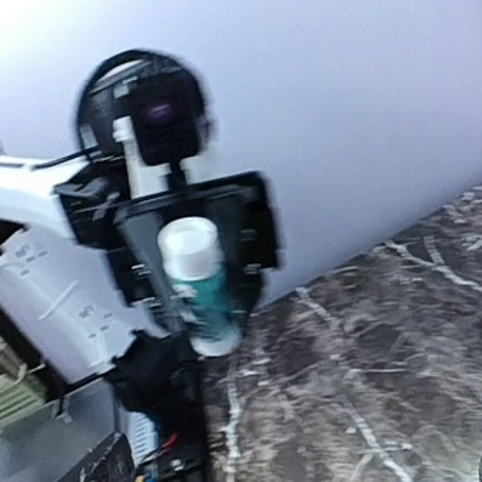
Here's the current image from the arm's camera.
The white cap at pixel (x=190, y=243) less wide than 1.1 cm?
No.
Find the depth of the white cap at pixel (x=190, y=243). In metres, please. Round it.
About 0.20 m.
